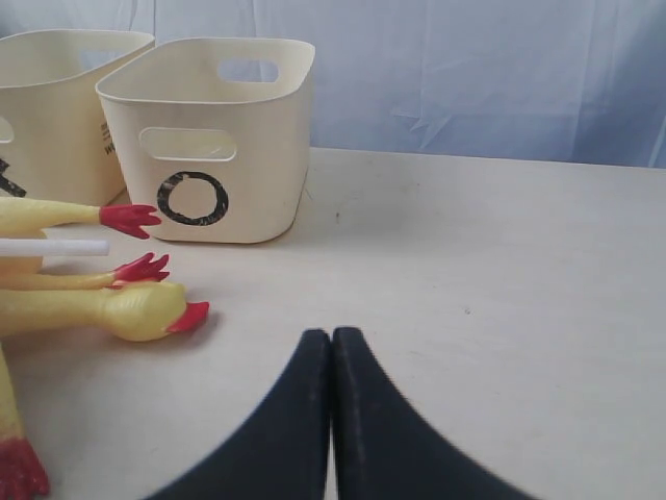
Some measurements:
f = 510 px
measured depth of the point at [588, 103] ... 724 millimeters
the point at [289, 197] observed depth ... 493 millimeters
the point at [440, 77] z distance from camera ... 737 millimeters
